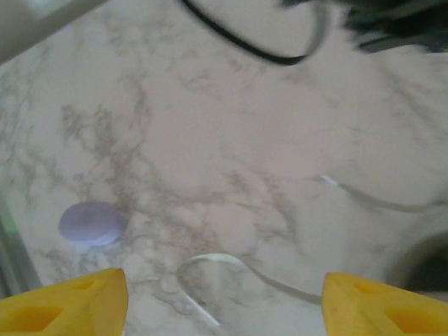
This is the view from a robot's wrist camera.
The lavender blob near <90, 223>, relative to the gripper: left side or right side?
The answer is left.
Tell me how much farther the gripper must advance to line up with the lavender blob near <90, 223>. Measure in inches.
About 7.6 inches, forward only.
